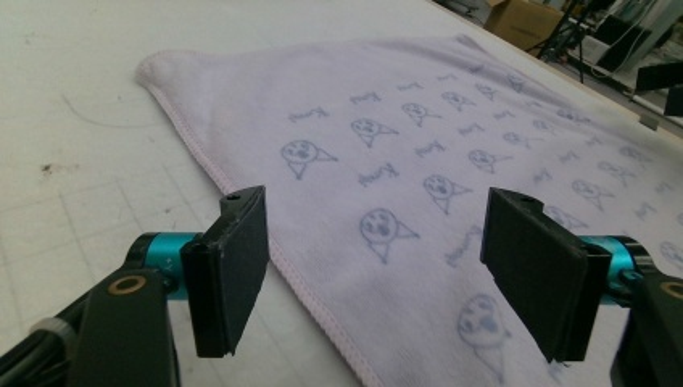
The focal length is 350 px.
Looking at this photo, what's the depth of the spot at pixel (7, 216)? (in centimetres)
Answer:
It's 12.5 centimetres away.
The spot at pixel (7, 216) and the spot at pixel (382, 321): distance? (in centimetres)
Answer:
Straight line: 14.2 centimetres.
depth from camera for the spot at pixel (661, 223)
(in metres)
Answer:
0.239 metres, roughly.
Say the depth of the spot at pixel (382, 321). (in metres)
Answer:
That's 0.134 metres.
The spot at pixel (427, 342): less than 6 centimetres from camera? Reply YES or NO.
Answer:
NO
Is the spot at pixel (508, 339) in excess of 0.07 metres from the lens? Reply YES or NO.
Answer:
YES
